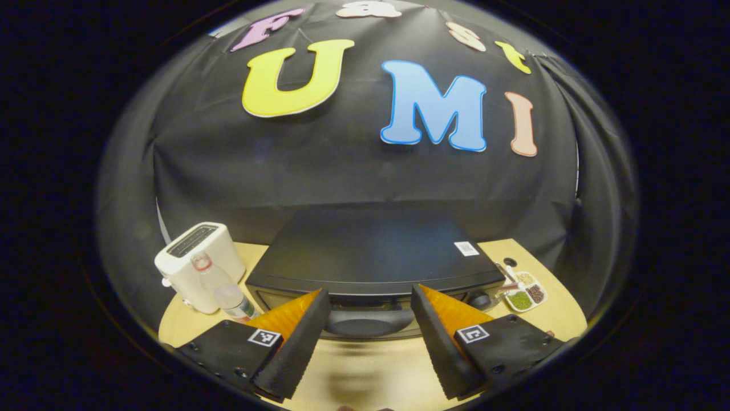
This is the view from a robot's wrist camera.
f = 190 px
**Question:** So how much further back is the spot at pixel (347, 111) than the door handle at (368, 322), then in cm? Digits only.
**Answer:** 28.2

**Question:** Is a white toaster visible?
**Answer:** yes

